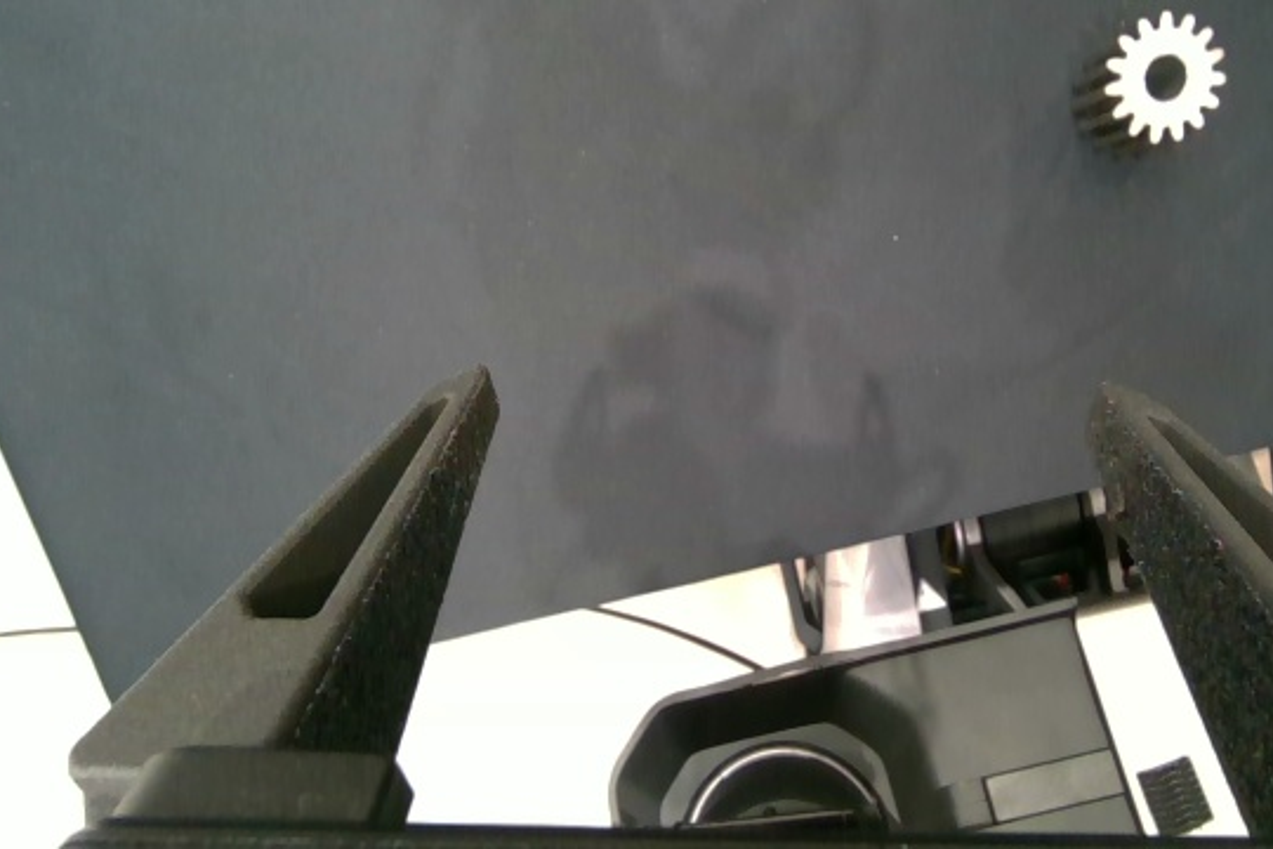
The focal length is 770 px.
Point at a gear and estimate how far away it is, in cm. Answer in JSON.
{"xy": [1144, 93], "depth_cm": 26.1}
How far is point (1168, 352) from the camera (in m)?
0.304
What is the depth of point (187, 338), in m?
0.284
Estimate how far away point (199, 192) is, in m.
0.275
